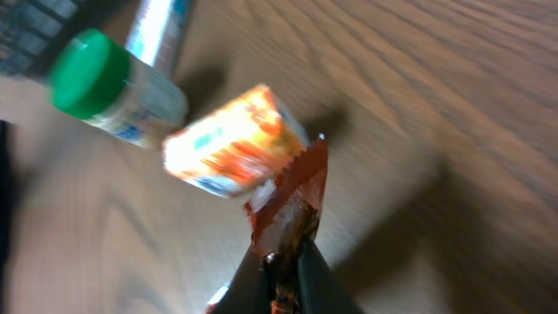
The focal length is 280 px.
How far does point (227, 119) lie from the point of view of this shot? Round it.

16 cm

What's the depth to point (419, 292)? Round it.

13 cm

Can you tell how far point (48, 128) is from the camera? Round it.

41 cm

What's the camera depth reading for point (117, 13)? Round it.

43 cm

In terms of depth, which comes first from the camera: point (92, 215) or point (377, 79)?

point (377, 79)

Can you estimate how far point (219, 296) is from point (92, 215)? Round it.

18 cm

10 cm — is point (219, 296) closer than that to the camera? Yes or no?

no

